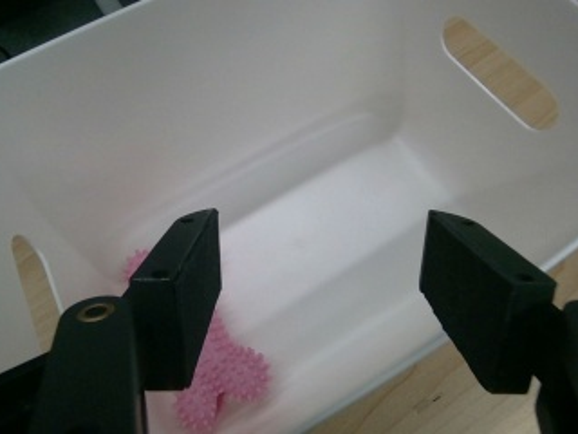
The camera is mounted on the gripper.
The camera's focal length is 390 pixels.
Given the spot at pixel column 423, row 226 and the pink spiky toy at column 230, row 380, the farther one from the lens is the spot at pixel column 423, row 226.
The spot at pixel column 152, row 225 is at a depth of 280 mm.
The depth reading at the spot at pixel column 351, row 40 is 258 mm.
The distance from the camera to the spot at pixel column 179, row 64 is 210 mm.
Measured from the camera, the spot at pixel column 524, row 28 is 189 mm away.
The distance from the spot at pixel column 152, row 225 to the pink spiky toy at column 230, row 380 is 124 mm.
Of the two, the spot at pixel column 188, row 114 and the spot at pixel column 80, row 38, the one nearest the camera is the spot at pixel column 80, row 38.
